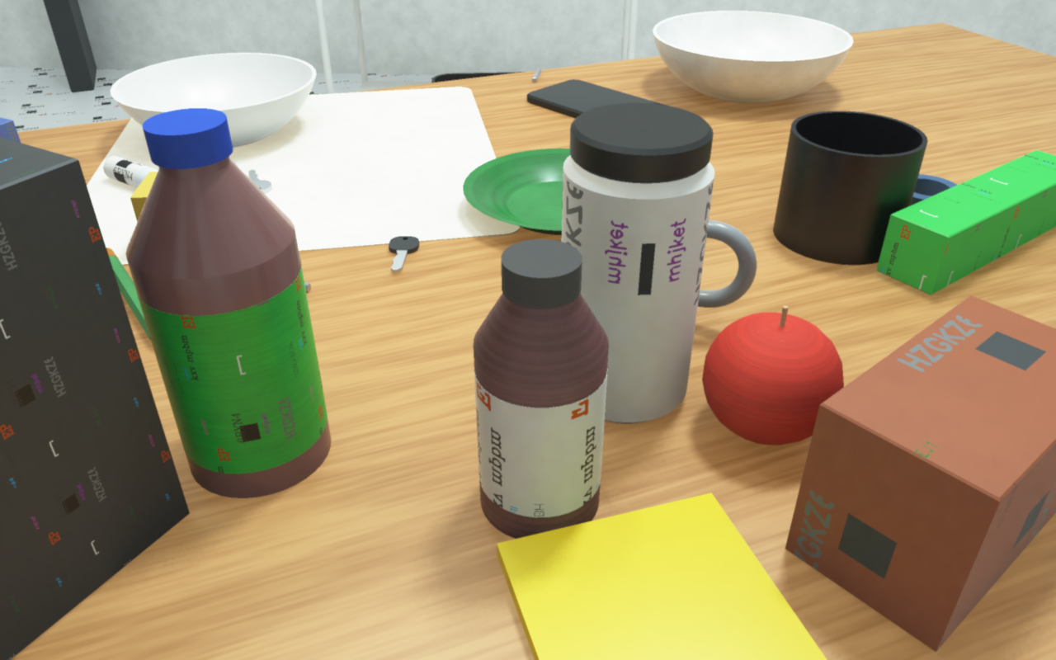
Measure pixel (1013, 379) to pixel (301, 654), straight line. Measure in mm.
About 287 mm apart.

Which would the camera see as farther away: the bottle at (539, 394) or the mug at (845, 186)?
Probably the mug.

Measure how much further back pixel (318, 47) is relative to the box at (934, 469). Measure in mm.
Roughly 2935 mm farther from the camera.

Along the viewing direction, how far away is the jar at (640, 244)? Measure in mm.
Approximately 357 mm.

